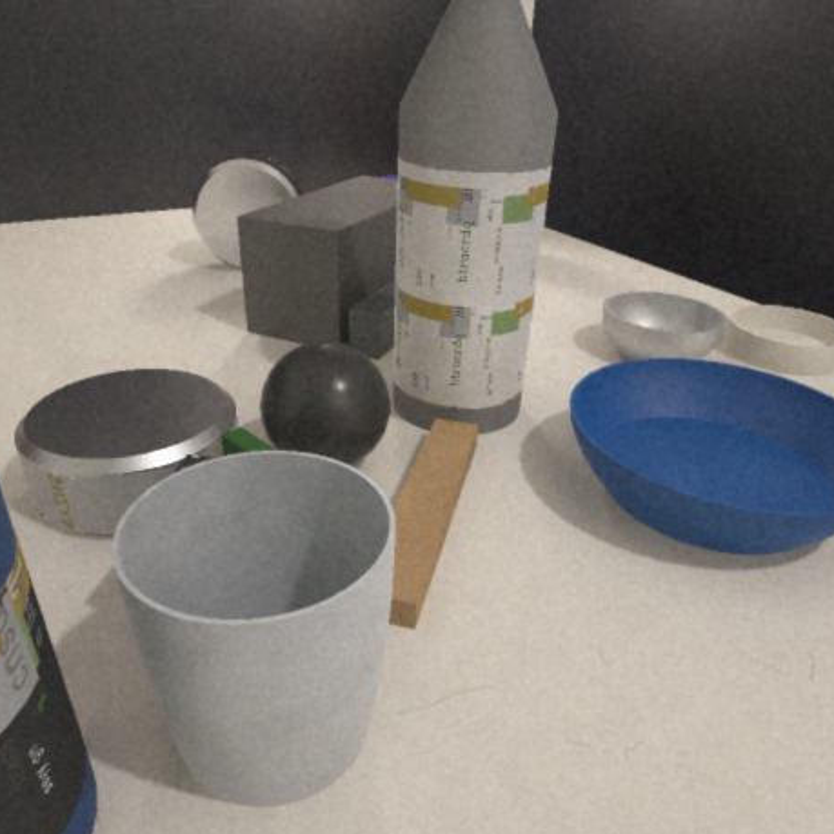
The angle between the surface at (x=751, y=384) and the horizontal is 70 deg.
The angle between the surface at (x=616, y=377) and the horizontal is 71 deg.
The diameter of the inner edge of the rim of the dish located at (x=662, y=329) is 6.8 centimeters.
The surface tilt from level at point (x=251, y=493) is 88 deg.
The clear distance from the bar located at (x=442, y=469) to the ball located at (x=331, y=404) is 1.8 centimeters.
